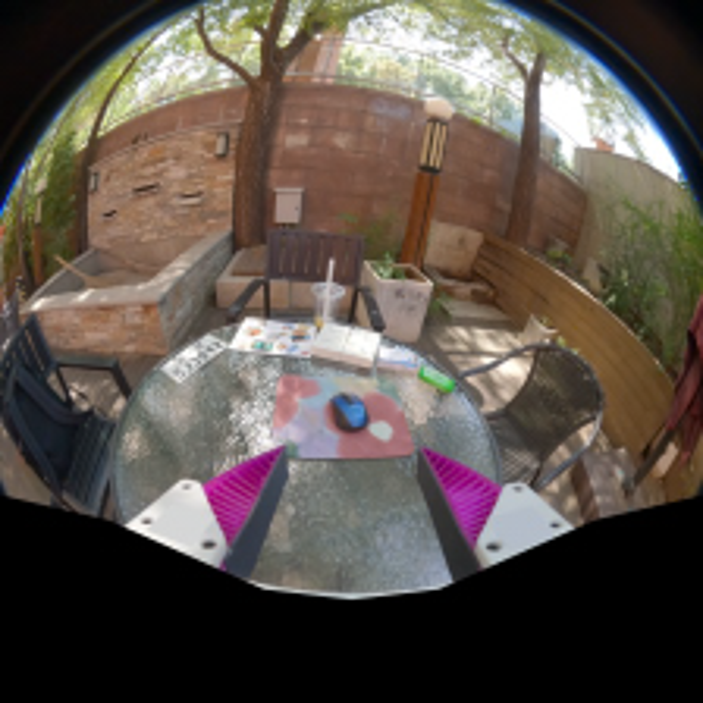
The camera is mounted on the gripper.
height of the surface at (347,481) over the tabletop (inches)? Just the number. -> 0.0
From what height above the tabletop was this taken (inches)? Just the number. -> 15.9
